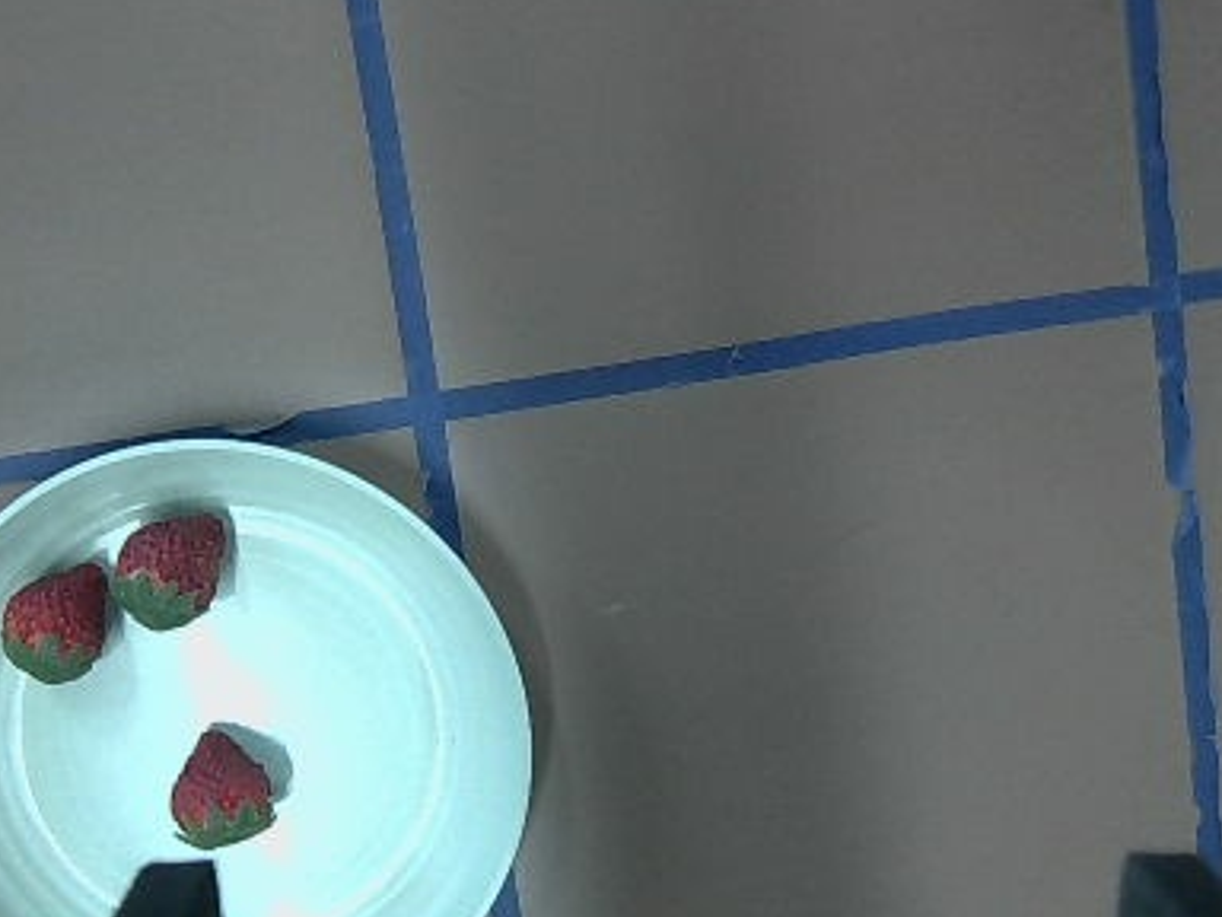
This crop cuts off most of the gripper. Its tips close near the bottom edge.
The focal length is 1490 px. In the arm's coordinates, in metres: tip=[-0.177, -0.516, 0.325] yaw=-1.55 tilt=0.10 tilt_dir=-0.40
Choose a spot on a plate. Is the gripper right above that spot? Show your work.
Plate: at (348, 651)
Where the gripper would land: (578, 543)
Error right in the image ≈ -0.075 m
Error up in the image ≈ -0.033 m
Image right, in the arm's axes = (cos(yaw), sin(yaw)) = (cos(-1.55), sin(-1.55)) = (0.021, -1.000)
Image up, in the arm's axes = (-sin(yaw), cos(yaw)) = (1.000, 0.021)
Move = error right · image right + error up · image up = -0.075 · (0.021, -1.000) + (-0.033) · (1.000, 0.021) = (-0.035, 0.074) m
Target = tip + move = (-0.177, -0.516) + (-0.035, 0.074) = (-0.212, -0.442) m
Distance to move = √((-0.035)² + 0.074²) = 0.082 m
Lined up (within 0.02 m)? 0.082 ≥ 0.02, so no
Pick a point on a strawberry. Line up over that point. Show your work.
Strawberry: at (49, 635)
Where the gripper would land: (578, 543)
Error right in the image ≈ -0.162 m
Error up in the image ≈ -0.022 m
Image right, in the arm's axes = (cos(yaw), sin(yaw)) = (cos(-1.55), sin(-1.55)) = (0.021, -1.000)
Image up, in the arm's axes = (-sin(yaw), cos(yaw)) = (1.000, 0.021)
Move = error right · image right + error up · image up = -0.162 · (0.021, -1.000) + (-0.022) · (1.000, 0.021) = (-0.025, 0.162) m
Target = tip + move = (-0.177, -0.516) + (-0.025, 0.162) = (-0.202, -0.354) m
Distance to move = √((-0.025)² + 0.162²) = 0.164 m
Lined up before moving (within 0.02 m)? 0.164 ≥ 0.02, so no
